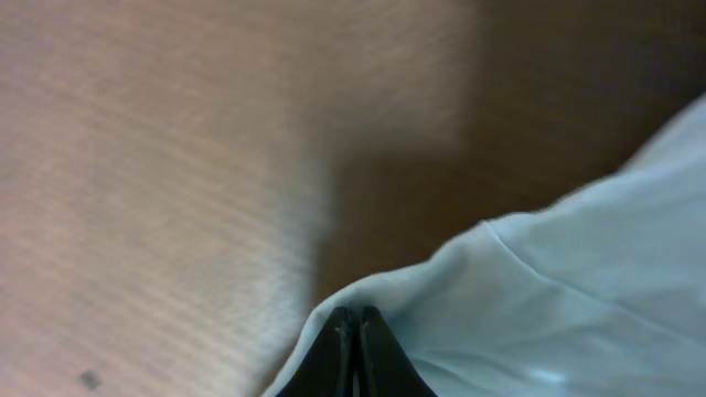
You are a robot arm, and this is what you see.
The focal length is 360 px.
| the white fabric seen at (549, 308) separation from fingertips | 0.050 m |
